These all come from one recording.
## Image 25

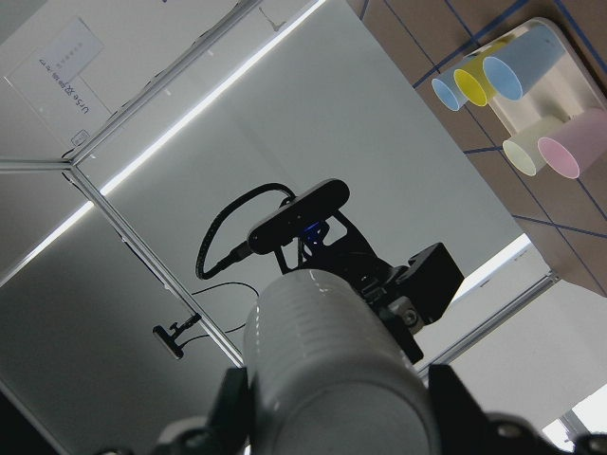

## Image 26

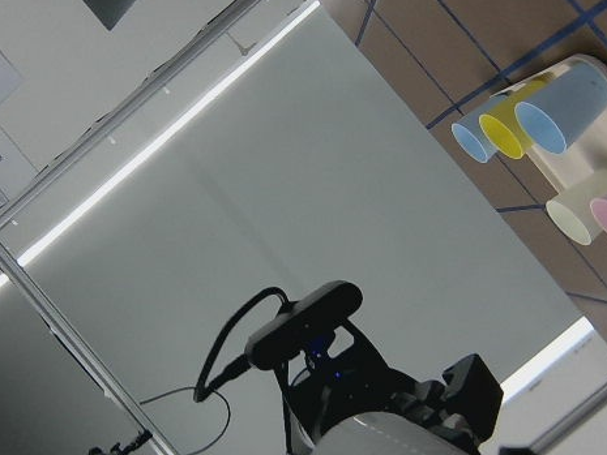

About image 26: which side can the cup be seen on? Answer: right
